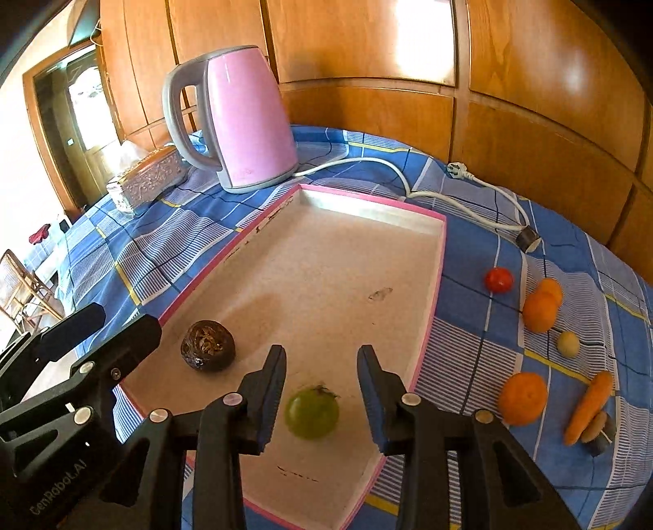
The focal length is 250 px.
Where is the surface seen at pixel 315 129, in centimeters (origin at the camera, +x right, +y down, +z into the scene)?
(-1.2, -31.8, 44.3)

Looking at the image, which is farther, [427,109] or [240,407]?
[427,109]

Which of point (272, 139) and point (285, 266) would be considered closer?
point (285, 266)

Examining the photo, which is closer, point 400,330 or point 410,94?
point 400,330

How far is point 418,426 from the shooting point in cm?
6.2

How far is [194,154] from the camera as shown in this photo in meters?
0.29

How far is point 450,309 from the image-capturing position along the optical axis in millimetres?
202

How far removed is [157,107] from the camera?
62.5 cm

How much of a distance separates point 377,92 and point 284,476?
0.53m

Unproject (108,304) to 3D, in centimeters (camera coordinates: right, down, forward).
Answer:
(-27.2, 2.5, 23.4)

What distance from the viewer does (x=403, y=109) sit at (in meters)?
0.35

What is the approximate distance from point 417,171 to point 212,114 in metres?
0.33

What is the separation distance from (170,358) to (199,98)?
1.122 feet

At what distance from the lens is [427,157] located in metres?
0.36

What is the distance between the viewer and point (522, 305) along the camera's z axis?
194 mm

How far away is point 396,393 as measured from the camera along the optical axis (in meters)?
0.08

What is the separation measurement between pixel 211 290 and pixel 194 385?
8.8 cm

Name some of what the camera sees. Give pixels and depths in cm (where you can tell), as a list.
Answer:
- pink-rimmed tray (439, 261): 20.0 cm
- red tomato (499, 279): 19.7 cm
- dark wrinkled fruit (208, 345): 16.4 cm
- small pale fruit (568, 343)
- carrot (590, 406)
- green fruit (312, 412): 13.2 cm
